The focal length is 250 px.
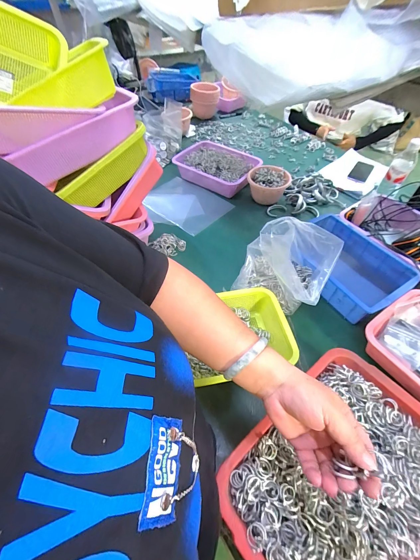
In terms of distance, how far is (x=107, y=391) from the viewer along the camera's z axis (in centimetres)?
14.5

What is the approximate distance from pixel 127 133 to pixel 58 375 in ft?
1.78

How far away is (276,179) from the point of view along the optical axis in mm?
859

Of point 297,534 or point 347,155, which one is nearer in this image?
point 297,534

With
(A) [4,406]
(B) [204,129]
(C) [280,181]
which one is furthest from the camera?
(B) [204,129]

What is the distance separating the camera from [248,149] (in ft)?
3.85

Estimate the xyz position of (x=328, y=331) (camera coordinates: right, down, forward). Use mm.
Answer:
(293, 129, 619)

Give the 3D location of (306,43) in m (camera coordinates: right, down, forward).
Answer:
(0.166, -0.407, 0.429)

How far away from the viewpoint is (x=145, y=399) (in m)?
0.16

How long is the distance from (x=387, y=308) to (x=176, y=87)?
162.2cm

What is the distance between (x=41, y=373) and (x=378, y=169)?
130.6 centimetres

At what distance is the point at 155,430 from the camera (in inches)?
6.09

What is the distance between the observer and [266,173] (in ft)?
2.87

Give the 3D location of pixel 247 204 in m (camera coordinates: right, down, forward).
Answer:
(0.137, -0.278, 0.917)

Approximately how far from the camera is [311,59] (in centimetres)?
48.4

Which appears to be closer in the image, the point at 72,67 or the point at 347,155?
the point at 72,67

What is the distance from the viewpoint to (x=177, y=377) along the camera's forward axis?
187mm

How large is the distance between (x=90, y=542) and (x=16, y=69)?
772mm

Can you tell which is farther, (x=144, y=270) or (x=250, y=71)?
(x=250, y=71)

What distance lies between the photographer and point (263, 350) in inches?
11.14

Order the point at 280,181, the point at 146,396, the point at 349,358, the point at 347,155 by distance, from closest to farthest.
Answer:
the point at 146,396 → the point at 349,358 → the point at 280,181 → the point at 347,155

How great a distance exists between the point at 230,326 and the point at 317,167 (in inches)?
39.39

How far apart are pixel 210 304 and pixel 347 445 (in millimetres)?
190
